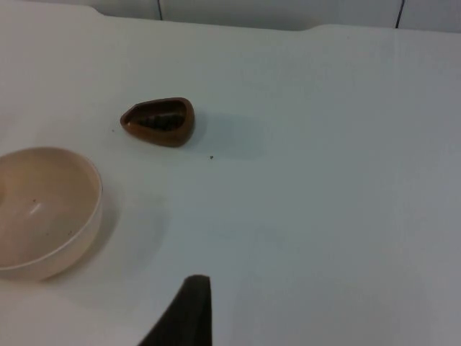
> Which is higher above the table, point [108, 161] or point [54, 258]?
point [54, 258]
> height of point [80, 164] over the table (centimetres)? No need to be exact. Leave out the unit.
6
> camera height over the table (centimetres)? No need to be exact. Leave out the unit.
38
